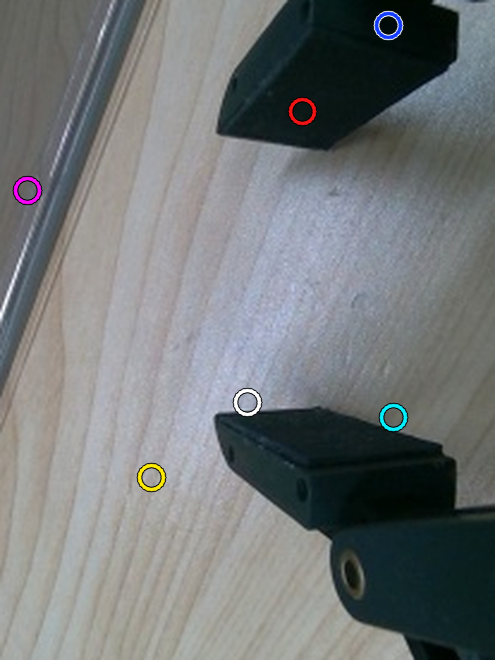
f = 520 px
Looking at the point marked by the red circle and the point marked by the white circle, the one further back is the point marked by the white circle.
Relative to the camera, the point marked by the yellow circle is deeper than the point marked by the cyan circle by 0.028 m.
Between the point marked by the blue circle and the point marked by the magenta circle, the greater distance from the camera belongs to the point marked by the magenta circle.
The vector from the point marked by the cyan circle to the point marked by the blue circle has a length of 0.068 m.
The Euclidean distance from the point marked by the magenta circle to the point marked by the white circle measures 0.093 m.
